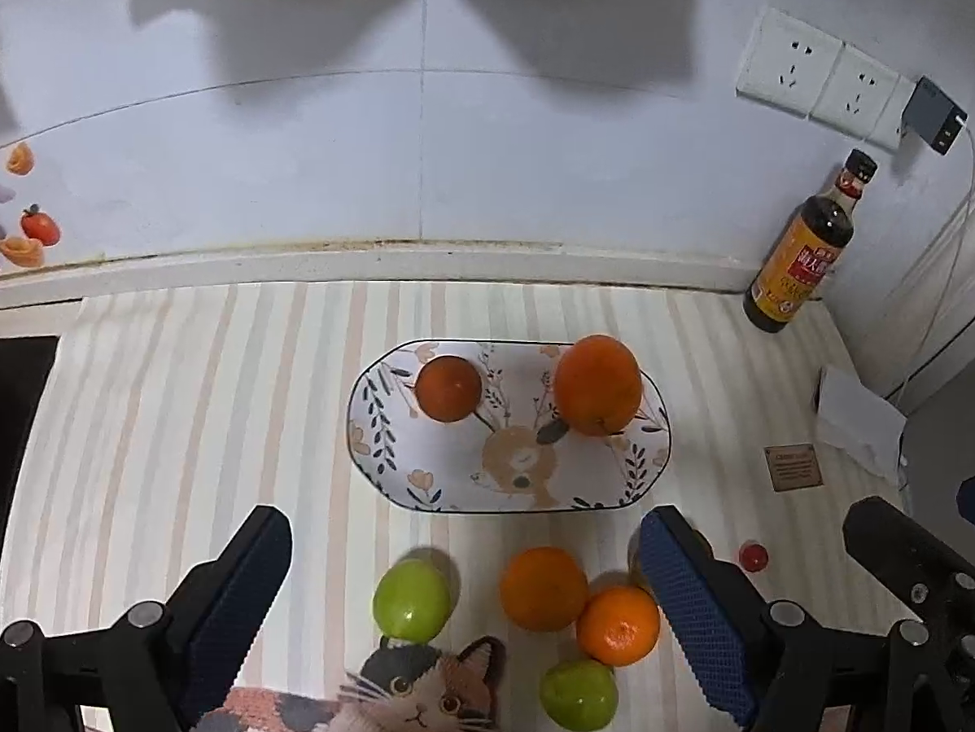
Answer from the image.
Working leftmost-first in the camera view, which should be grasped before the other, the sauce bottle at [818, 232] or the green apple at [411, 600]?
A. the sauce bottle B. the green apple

B

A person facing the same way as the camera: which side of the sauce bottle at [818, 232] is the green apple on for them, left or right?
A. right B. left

B

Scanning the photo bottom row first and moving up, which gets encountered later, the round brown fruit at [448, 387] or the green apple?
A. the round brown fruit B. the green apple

A

